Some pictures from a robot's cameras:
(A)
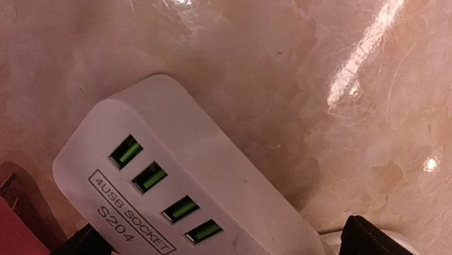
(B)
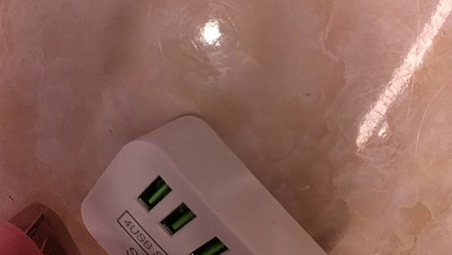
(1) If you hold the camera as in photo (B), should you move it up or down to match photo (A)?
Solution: down
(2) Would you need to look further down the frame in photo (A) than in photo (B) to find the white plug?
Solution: no
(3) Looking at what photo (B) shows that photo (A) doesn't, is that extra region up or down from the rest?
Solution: up
